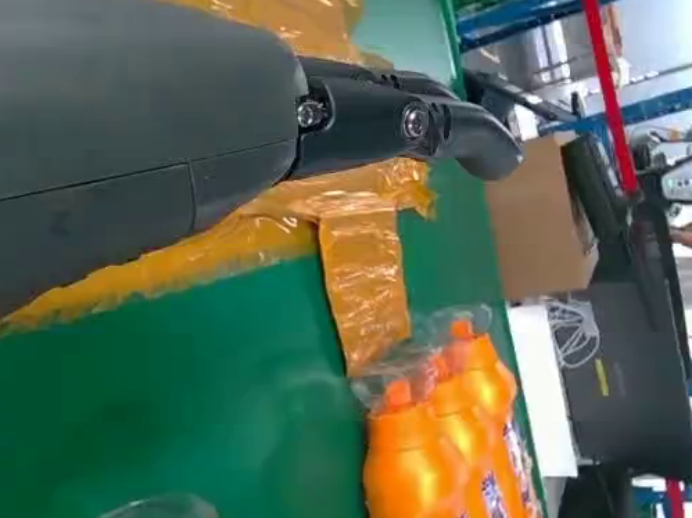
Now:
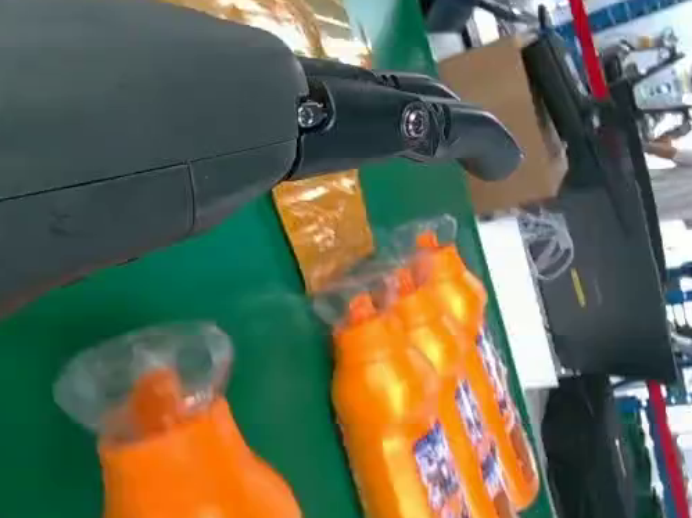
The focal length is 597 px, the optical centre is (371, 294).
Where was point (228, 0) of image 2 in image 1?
hidden
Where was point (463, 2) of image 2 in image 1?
[507, 98]
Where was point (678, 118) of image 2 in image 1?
out of view
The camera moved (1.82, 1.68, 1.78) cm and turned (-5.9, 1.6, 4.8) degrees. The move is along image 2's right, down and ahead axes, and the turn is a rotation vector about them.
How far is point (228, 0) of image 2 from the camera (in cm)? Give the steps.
Same point in image 1: hidden, so can't triangulate
Estimated depth ≈ 40.7 cm
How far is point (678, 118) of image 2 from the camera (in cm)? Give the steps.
Same point in image 1: out of view, so can't triangulate
Estimated depth ≈ 320.6 cm
